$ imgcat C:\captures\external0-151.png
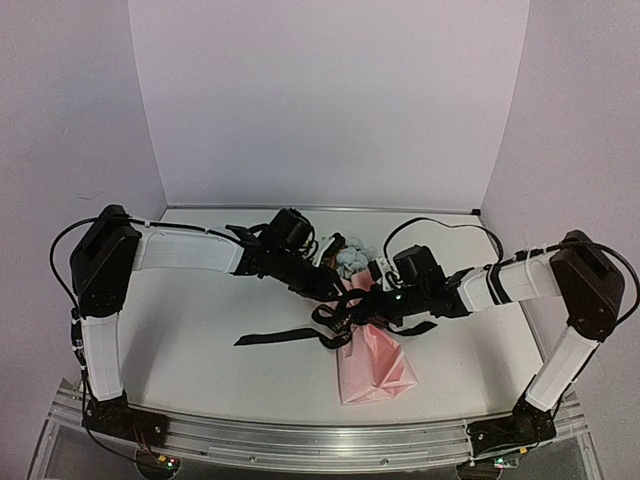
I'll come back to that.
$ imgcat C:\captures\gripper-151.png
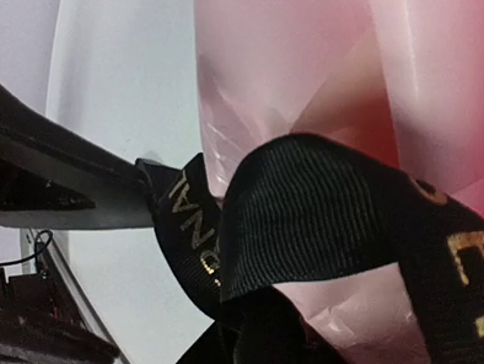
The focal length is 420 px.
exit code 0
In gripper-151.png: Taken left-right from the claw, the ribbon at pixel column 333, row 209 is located 0.003 meters right.
